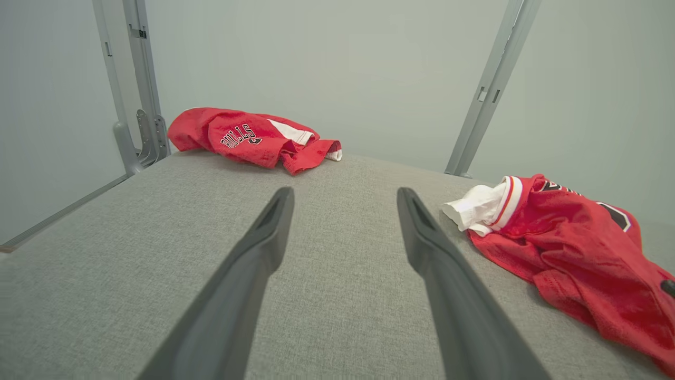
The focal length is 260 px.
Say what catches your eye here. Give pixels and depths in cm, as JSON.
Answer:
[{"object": "garment", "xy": [569, 243], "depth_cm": 24.4}]

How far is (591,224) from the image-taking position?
249 millimetres

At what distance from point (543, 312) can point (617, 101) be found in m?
0.67

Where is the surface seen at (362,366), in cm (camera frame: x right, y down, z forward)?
(1.8, 13.2, 18.5)

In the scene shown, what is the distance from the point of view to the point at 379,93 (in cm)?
65.6

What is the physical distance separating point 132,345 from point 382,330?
0.18 m

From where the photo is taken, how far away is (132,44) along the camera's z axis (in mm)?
664

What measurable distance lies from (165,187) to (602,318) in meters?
0.48

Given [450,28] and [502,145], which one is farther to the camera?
[502,145]

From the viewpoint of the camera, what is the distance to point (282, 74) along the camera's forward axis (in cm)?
66.6

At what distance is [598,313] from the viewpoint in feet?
0.73

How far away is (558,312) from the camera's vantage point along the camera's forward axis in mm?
245

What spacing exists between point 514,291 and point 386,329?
149mm

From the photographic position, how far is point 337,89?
2.187 ft

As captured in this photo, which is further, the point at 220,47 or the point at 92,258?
the point at 220,47

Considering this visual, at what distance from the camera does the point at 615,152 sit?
639 millimetres

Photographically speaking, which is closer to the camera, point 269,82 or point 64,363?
point 64,363

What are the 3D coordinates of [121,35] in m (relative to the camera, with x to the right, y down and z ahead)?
(-0.560, -0.387, 0.641)
